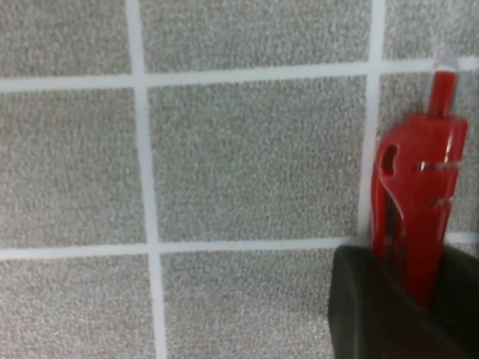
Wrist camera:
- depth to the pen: 10.2 centimeters.
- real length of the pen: 4.2 centimeters.
